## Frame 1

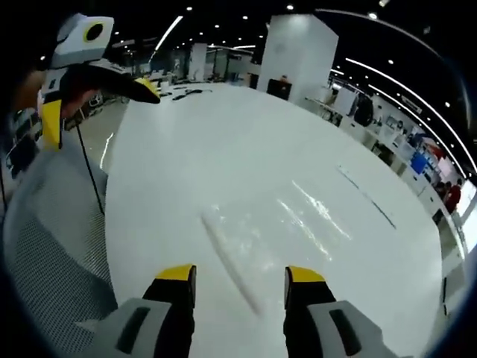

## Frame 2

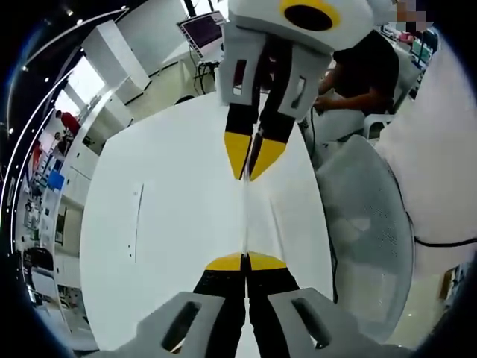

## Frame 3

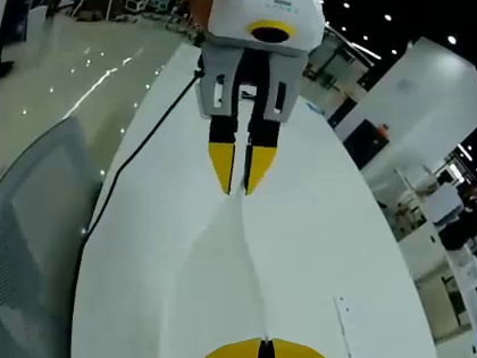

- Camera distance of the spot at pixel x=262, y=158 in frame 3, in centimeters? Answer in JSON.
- {"result_cm": 21.6}
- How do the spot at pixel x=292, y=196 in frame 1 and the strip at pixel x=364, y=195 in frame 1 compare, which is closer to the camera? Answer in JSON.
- {"result": "spot at pixel x=292, y=196 in frame 1"}
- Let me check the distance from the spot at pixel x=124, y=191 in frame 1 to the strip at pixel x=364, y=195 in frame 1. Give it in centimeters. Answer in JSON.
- {"result_cm": 58.3}
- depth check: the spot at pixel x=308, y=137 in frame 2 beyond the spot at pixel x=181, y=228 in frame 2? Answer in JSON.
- {"result": true}
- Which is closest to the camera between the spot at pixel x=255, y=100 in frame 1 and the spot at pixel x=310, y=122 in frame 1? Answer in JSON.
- {"result": "spot at pixel x=310, y=122 in frame 1"}
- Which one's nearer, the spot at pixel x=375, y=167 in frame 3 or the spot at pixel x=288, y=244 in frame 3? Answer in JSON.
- {"result": "spot at pixel x=288, y=244 in frame 3"}
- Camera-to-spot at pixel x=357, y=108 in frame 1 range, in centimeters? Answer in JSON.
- {"result_cm": 168.9}
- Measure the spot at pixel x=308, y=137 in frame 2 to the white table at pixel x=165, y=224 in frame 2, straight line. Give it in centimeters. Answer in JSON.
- {"result_cm": 76.9}
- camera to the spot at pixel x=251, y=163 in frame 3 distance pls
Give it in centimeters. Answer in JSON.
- {"result_cm": 21.7}
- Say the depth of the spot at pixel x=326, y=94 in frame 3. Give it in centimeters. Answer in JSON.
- {"result_cm": 527.2}
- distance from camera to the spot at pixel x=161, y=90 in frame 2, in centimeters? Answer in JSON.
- {"result_cm": 264.4}
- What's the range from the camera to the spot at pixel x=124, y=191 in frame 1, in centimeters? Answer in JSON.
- {"result_cm": 24.2}
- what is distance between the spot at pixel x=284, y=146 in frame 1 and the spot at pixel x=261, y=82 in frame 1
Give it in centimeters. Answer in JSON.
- {"result_cm": 311.9}
